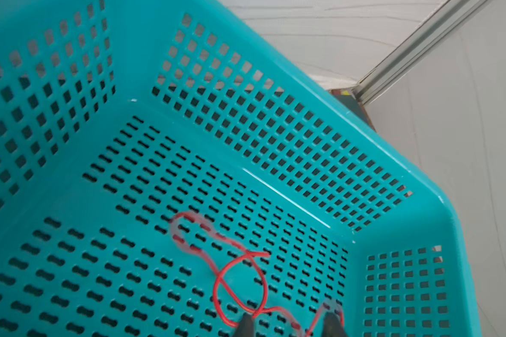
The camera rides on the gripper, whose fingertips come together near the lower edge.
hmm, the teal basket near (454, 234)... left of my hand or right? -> right
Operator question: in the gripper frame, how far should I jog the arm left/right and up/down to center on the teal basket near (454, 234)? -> right 157 millimetres, then down 83 millimetres
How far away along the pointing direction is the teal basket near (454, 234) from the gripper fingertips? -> about 152 millimetres
